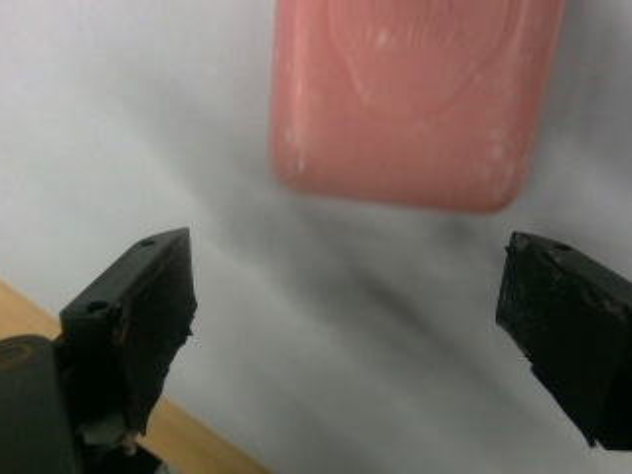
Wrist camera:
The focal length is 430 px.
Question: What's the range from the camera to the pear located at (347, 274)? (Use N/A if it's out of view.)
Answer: N/A

